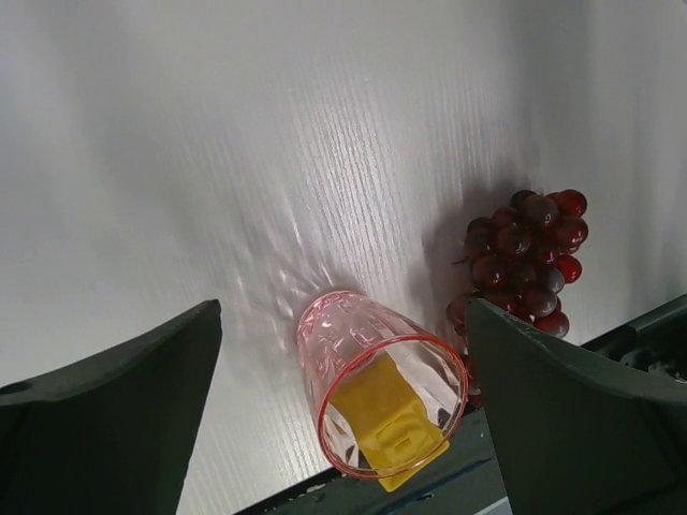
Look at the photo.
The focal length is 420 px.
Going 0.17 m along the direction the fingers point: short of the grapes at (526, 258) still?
No.
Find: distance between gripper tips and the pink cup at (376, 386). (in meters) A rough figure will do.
0.15 m.
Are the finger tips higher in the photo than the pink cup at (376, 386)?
Yes.
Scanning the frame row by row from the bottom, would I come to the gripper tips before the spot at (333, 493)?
No.
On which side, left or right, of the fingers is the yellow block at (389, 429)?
Right.
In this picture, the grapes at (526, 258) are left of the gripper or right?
Right.
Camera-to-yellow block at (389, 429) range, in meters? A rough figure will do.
0.26 m.
